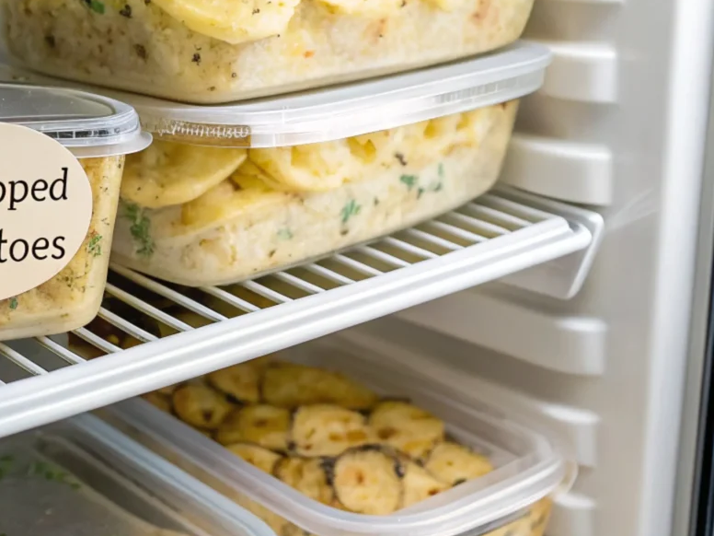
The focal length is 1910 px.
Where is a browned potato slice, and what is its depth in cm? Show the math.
Pixel: (313, 388)
Edge pixels: (263, 381), (375, 396)
Apparent size = √((375 − 263)² + (396 − 381)²) = 113 px
Actual size ≈ 4.9 cm
Depth = focal length × actual size / apparent size = 1910 × 4.9 / 113 = 82.8 cm
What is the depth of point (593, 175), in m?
0.74
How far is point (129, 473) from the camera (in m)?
0.75
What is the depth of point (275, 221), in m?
0.67
